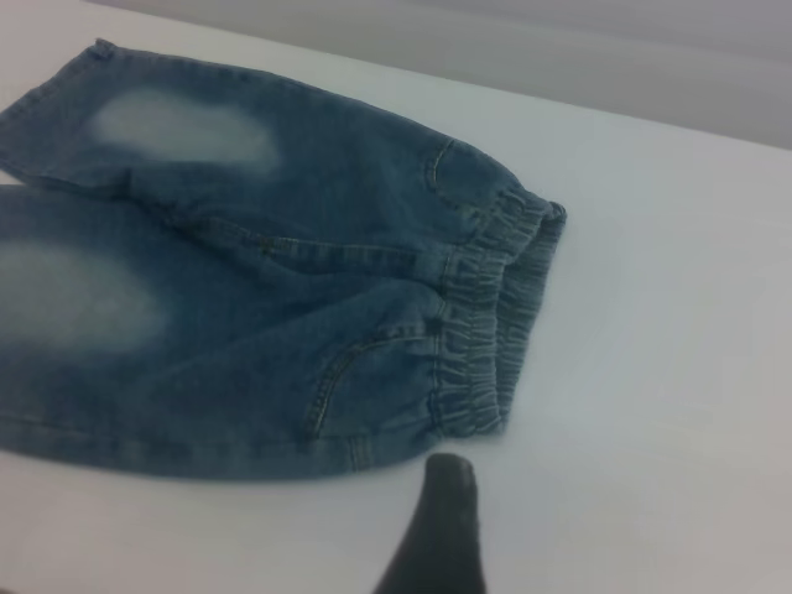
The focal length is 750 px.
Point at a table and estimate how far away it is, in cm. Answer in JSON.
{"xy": [668, 370], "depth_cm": 52.4}
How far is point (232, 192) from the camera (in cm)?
60.5
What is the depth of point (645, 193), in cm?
64.7
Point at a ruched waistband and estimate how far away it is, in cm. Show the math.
Pixel: (475, 328)
Edges: (446, 301), (531, 326)
Size in pixels = sqrt((531 - 446)^2 + (326 - 301)^2) = 89 px
True size ≈ 6.4 cm
Depth = focal length * true size / size in pixels = 750 * 6.4 / 89 = 53.9 cm
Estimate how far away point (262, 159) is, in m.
0.65
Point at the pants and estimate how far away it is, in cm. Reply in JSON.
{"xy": [248, 298], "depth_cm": 53.9}
